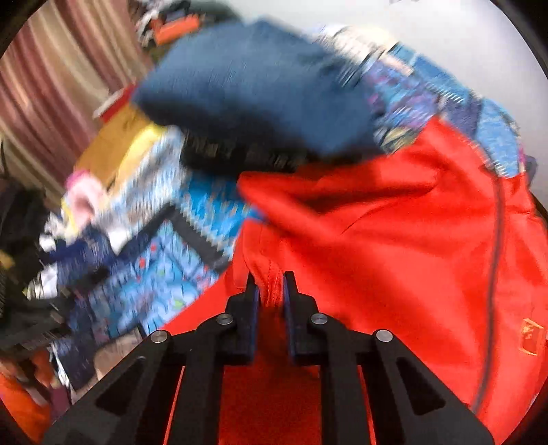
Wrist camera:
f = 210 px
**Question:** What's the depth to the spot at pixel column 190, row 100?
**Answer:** 5.4 inches or so.

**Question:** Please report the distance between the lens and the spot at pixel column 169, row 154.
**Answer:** Maybe 11.7 inches.

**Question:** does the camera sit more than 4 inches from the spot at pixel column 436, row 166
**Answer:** yes

